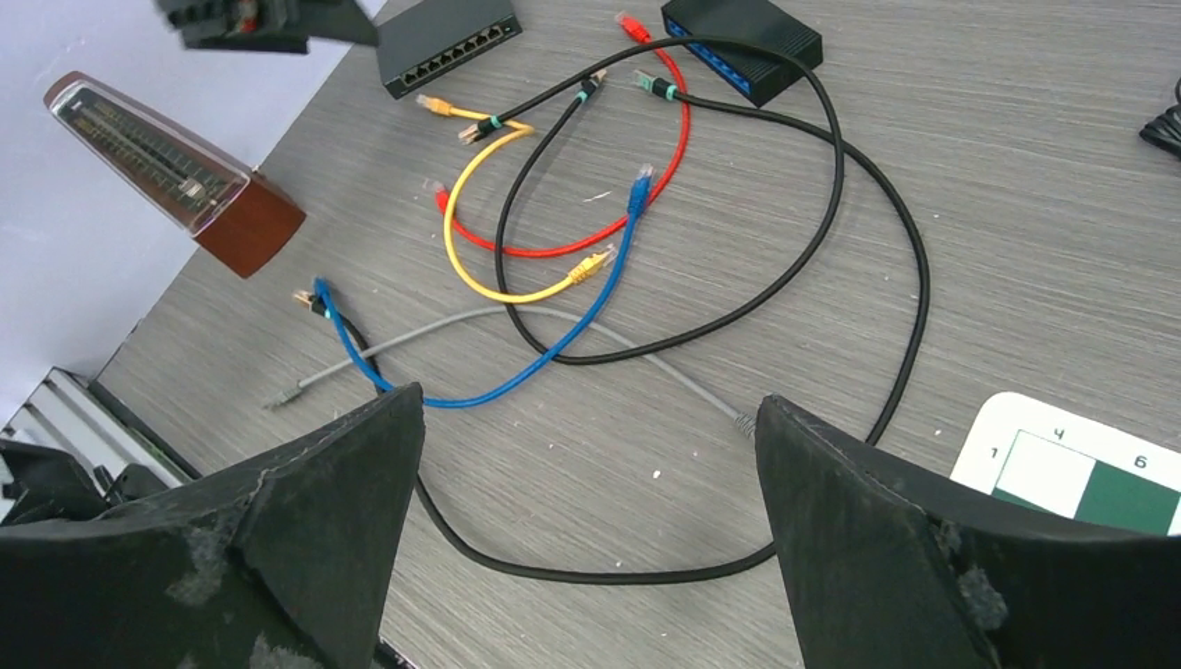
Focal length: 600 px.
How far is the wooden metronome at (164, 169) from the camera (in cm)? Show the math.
True span: about 6.9 cm
Edge pixels: (144, 196), (192, 134)
Span in the image = sqrt((192 - 144)^2 + (196 - 134)^2) = 78 px
Distance = focal length * true span / span in the image = 600 * 6.9 / 78 = 53.1 cm
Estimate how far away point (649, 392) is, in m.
0.43
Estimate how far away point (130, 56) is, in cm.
61.3
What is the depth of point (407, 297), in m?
0.54
